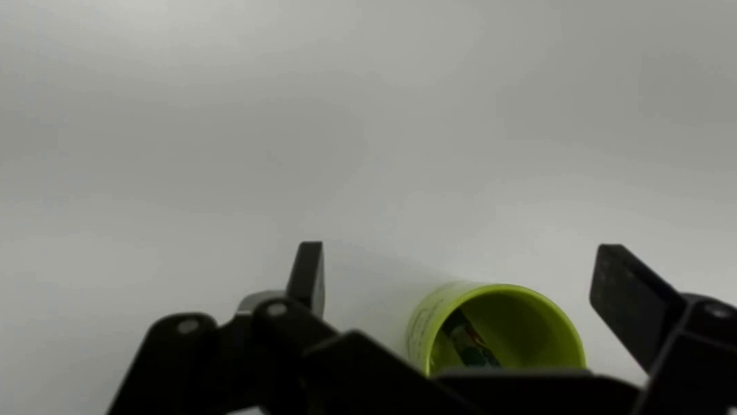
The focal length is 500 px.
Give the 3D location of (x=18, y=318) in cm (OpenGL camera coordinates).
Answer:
(-24.2, -7.7, -34.8)

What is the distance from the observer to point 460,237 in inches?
14.10

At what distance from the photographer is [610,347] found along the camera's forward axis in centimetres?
35.1

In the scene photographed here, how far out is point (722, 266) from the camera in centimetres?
35.8

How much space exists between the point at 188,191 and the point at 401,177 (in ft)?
0.50

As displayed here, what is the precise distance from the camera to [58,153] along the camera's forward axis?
0.36 m

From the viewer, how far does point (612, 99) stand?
37.2 cm

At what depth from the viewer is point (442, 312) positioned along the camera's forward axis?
0.26 m

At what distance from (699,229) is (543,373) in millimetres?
331

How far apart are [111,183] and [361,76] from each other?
0.20 meters

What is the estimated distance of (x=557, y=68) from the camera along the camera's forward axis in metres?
0.37

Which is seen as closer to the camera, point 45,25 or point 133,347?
point 133,347

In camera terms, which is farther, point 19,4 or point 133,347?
point 19,4

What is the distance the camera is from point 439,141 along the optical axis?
1.202 ft

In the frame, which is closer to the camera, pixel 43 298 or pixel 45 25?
pixel 43 298

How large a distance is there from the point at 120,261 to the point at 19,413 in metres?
0.12

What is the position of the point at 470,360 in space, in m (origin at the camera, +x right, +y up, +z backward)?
(0.059, -0.088, -0.289)

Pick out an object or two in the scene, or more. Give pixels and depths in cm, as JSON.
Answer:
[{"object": "thin dark marker", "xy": [470, 340], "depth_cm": 29.8}]
